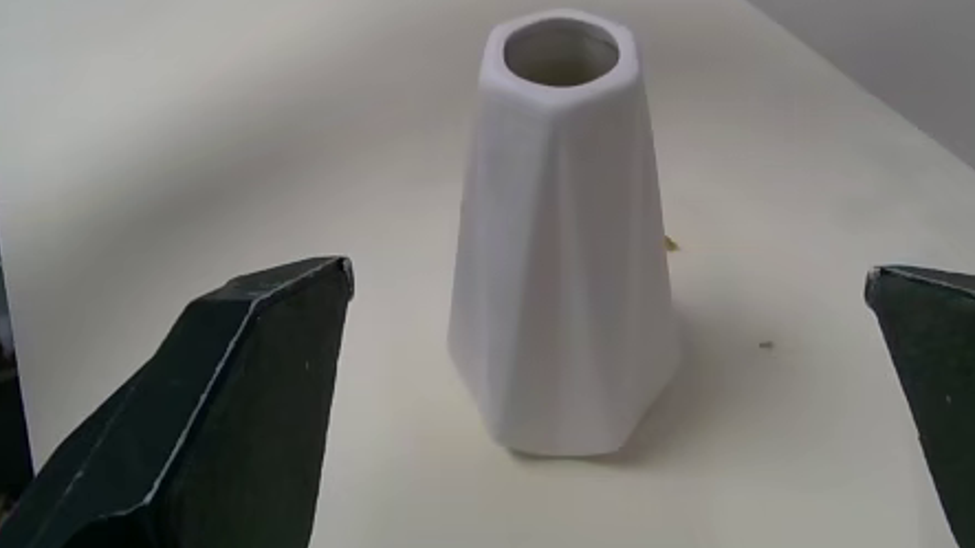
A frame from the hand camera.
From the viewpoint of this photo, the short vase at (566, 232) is 234 millimetres away.
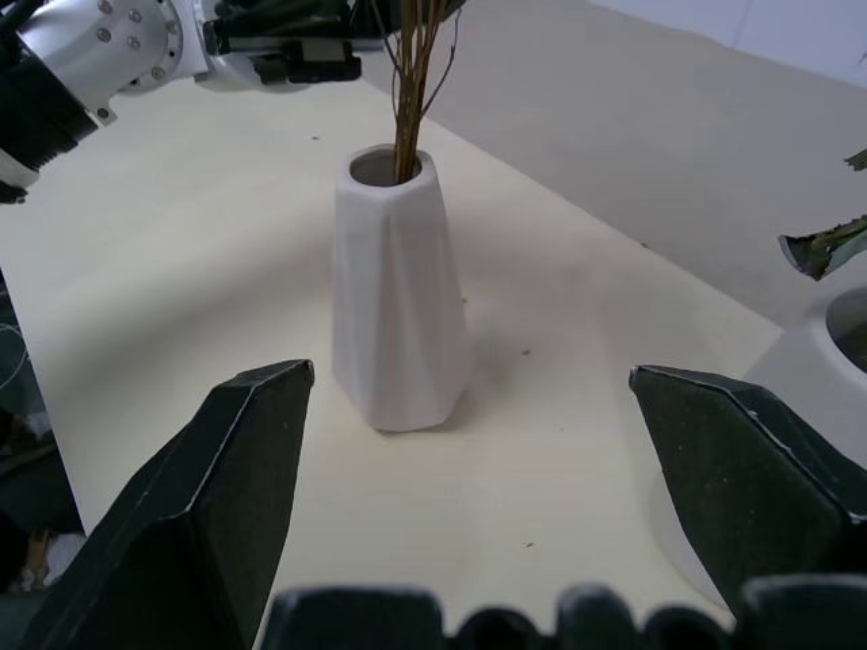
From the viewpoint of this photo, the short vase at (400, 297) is 235 millimetres away.
